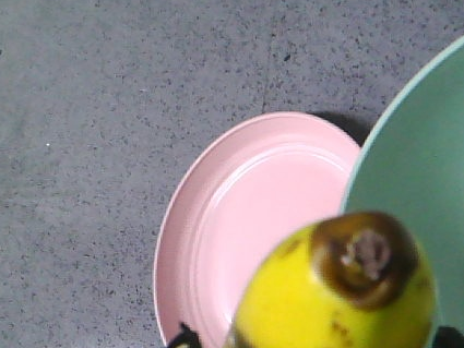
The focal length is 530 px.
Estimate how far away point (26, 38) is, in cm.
67.5
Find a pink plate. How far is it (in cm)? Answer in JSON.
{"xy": [273, 177], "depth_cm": 37.5}
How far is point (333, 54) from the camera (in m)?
0.376
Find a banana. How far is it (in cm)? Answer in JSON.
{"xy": [331, 326], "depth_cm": 9.2}
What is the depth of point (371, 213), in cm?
9.0
